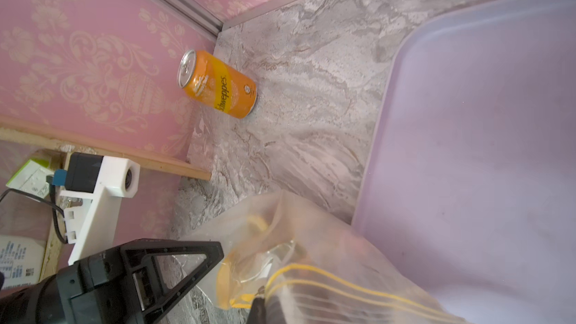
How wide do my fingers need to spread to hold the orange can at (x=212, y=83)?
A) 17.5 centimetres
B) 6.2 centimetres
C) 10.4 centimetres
B)

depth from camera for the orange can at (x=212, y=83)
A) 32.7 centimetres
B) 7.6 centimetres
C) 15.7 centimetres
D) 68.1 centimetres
A)

